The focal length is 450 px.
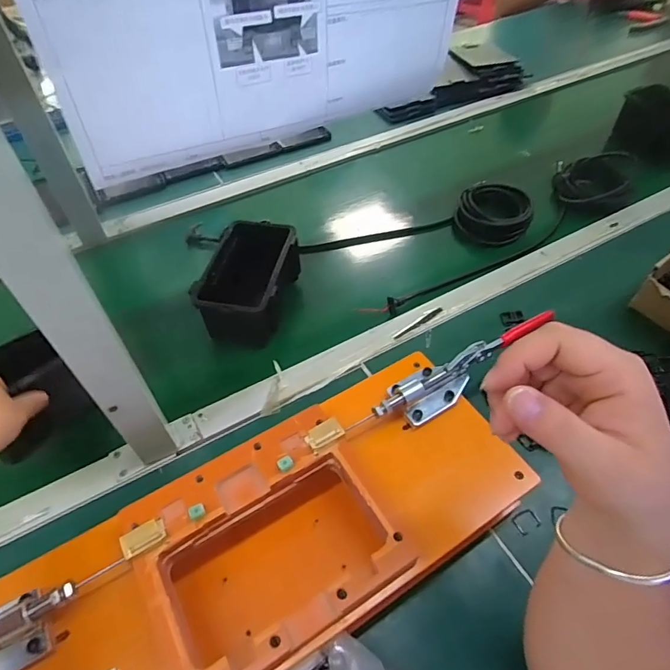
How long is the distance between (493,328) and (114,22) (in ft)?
1.742

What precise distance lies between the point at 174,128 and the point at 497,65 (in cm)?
95.0

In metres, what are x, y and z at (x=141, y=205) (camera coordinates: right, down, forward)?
(-0.354, -0.234, 0.837)

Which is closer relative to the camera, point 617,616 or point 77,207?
point 617,616

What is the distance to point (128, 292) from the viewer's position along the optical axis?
0.834 meters

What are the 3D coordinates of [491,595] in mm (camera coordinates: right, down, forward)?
(152, 255, 433)

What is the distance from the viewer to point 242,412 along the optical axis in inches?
21.42

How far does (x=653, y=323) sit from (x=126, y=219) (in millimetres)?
832

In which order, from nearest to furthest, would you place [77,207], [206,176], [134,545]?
[134,545]
[77,207]
[206,176]

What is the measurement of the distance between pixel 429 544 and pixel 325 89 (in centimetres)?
40.1

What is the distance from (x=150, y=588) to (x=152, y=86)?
354mm

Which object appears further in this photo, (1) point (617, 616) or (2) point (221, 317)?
(2) point (221, 317)

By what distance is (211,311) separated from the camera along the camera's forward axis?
22.32 inches

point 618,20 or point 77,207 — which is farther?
point 618,20

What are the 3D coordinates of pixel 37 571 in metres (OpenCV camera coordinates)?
(-0.257, 0.206, 0.384)

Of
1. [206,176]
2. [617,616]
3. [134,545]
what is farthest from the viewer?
[206,176]

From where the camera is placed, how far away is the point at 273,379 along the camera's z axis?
57.0 centimetres

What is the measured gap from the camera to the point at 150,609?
32.7cm

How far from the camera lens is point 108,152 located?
312 mm

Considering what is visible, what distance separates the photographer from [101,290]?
795 mm

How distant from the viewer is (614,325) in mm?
608

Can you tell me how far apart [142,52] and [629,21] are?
58.46 inches

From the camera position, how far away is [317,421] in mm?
424
